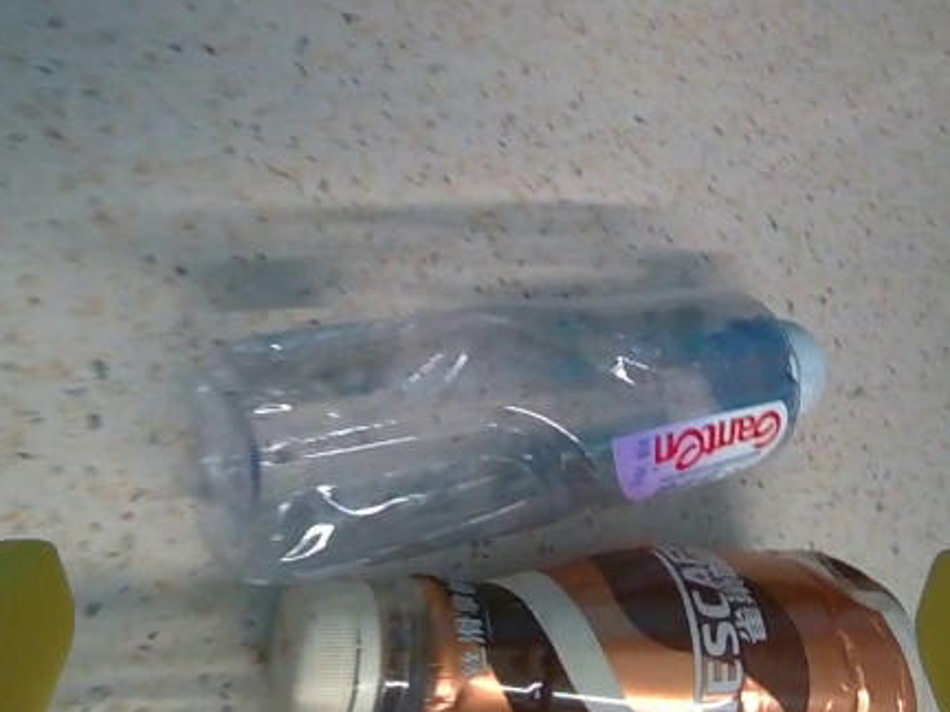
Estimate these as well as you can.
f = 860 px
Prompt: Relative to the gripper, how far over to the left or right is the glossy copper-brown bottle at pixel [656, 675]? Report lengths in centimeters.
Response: 4 centimeters right

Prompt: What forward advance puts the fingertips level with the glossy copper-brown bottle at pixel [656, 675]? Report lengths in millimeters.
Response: About 63 millimeters

